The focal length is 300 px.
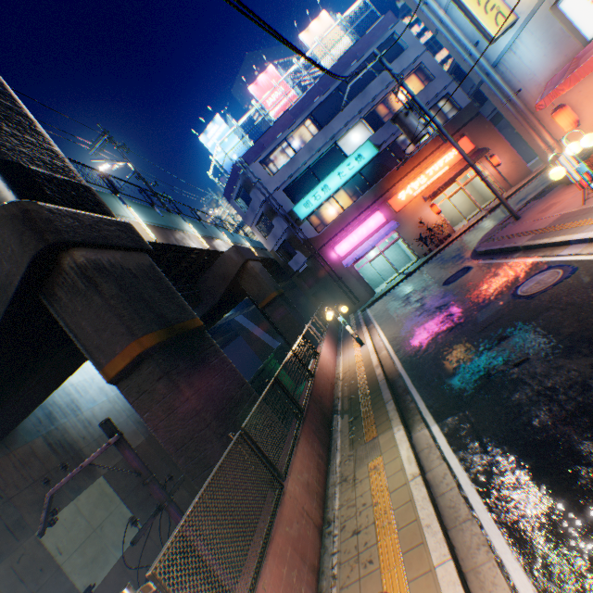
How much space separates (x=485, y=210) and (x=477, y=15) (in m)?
13.9

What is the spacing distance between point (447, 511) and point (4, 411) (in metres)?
11.9

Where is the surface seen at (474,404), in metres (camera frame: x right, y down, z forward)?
(3.30, 2.00, 5.48)

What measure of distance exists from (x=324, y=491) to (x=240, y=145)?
26.6m

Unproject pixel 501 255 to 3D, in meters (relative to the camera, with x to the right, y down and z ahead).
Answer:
(7.88, -1.58, 11.38)

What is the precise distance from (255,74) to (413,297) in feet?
258

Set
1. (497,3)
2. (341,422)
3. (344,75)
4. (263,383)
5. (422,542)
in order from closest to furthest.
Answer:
(422,542), (341,422), (497,3), (344,75), (263,383)

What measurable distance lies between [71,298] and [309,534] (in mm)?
7177

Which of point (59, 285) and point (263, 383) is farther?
point (263, 383)

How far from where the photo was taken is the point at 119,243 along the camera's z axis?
8.86m

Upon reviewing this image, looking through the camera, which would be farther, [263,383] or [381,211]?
[263,383]

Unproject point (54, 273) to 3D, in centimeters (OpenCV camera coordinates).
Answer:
(-585, -55, 716)

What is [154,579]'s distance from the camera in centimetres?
268

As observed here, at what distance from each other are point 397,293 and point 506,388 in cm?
1460

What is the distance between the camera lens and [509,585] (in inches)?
116

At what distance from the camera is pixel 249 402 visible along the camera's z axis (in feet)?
29.7

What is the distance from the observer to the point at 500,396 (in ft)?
17.1

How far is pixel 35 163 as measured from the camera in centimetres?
843

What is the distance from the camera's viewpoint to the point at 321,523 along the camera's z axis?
5152 mm

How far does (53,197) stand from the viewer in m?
7.92

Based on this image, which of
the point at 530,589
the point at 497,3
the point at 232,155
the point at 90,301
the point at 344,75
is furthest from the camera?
the point at 232,155

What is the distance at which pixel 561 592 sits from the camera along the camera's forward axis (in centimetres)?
266

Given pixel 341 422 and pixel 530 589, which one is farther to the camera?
pixel 341 422
